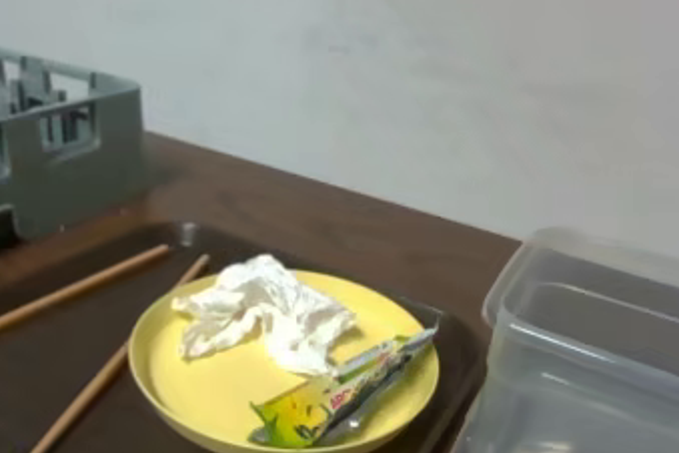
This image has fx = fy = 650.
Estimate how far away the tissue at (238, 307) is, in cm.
42.7
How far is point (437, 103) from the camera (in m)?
0.608
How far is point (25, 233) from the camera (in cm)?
52.2
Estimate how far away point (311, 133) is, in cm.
68.9
